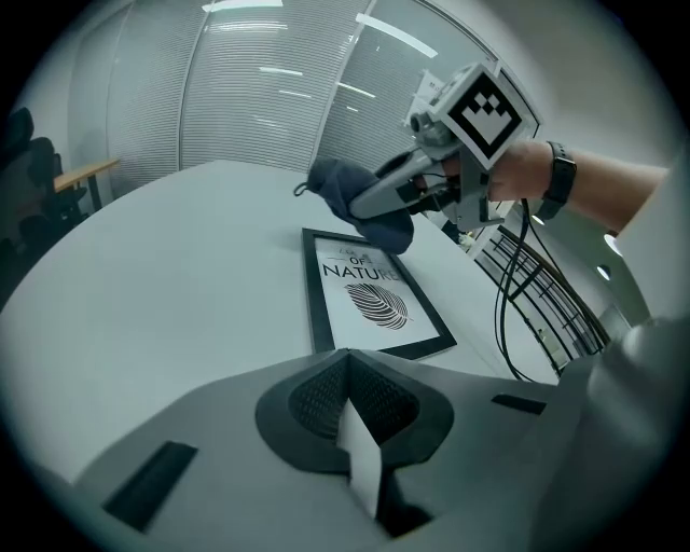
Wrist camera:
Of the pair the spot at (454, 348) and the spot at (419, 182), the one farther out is the spot at (454, 348).
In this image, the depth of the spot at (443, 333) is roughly 0.167 m.
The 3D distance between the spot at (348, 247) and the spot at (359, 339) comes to 0.143 m.
